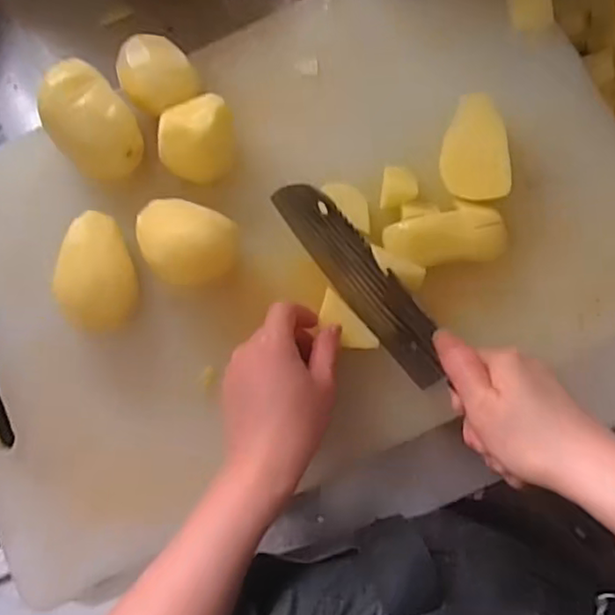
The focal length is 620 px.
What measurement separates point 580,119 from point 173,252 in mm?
308

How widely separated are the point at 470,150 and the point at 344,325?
0.151 meters

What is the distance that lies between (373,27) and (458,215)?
0.176 meters

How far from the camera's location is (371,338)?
43.2 cm

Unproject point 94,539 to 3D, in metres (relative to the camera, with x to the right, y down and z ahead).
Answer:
(-0.149, 0.163, 0.435)

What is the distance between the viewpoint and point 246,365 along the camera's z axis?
375mm

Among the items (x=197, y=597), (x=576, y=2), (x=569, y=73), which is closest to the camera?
(x=197, y=597)

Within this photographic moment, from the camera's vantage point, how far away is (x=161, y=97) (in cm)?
45.9

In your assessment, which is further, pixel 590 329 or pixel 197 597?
pixel 590 329

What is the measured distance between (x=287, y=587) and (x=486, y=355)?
0.172 m

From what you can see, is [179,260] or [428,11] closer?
[179,260]

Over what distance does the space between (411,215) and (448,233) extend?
0.031 meters

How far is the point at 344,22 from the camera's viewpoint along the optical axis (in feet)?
1.615

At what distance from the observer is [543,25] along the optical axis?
46.5 centimetres

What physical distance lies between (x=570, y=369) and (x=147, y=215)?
31.6 centimetres

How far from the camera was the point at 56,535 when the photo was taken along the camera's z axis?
443mm

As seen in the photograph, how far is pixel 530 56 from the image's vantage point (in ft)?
1.520

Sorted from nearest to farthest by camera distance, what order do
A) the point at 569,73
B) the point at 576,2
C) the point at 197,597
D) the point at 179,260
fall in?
the point at 197,597 → the point at 179,260 → the point at 569,73 → the point at 576,2

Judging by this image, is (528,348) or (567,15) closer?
(528,348)

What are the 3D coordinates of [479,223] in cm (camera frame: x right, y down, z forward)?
(11.9, -5.8, 42.7)

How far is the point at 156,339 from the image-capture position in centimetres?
44.8

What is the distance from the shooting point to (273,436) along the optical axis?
35.8 centimetres

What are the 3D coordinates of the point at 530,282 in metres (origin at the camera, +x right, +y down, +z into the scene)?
(0.160, -0.018, 0.443)
